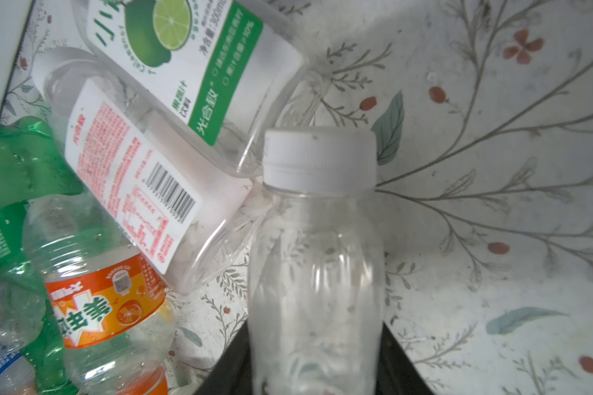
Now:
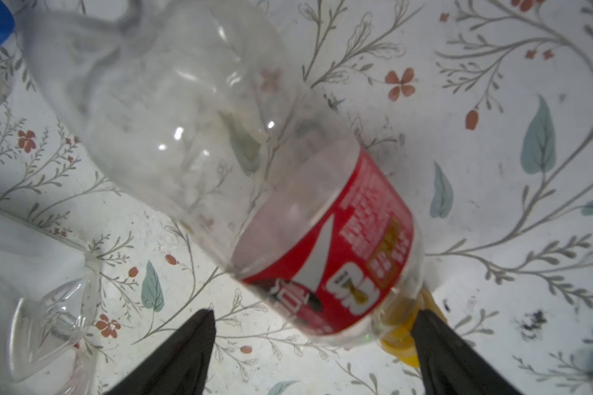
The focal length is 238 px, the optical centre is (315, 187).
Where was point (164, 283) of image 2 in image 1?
[409, 128]
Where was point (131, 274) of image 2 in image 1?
[363, 107]
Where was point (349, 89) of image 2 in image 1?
out of view
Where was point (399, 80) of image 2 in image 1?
out of view
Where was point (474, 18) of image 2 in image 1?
out of view
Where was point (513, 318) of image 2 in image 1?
out of view
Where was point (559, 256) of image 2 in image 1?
out of view
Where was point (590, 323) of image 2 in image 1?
out of view
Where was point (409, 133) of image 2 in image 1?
out of view
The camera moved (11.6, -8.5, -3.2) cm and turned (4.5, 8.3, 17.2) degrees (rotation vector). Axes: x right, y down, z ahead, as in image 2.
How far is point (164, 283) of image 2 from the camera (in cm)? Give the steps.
Match in image 1: (409, 128)
Lens distortion: small, but non-square pixels can throw off triangulation
Depth ≈ 15.2 cm
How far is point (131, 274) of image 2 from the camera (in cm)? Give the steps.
Match in image 1: (363, 107)
Lens distortion: small
Without the rotation = (363, 107) rotated by (-4.5, -8.3, -17.2) degrees = (306, 123)
Disparity in x = 306 − 131 = 175 px
Pixels from centre = 306 − 315 = -9 px
Depth = (focal length × move right − pixels from centre × move ahead) / disparity = (238 × 11.6 − (-9) × (-3.2)) / 175 = (2760.8 − 28.8) / 175 = 2732 / 175 = 15.6 cm
